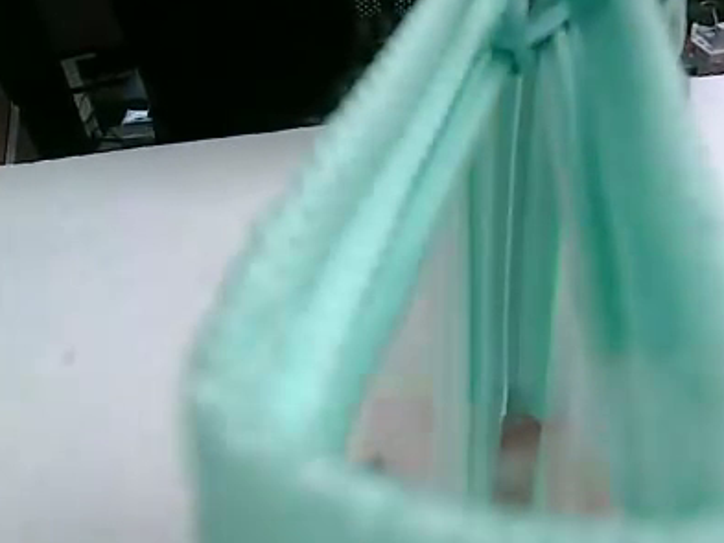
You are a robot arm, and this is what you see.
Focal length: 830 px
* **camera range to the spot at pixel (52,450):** 32.1 centimetres
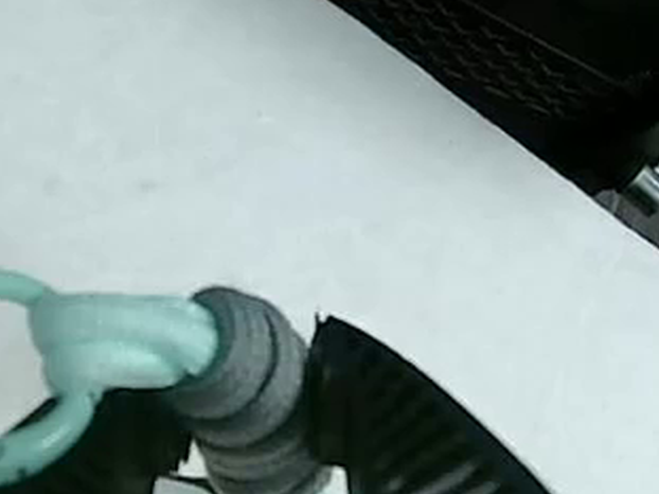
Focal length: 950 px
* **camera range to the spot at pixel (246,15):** 41.3 centimetres
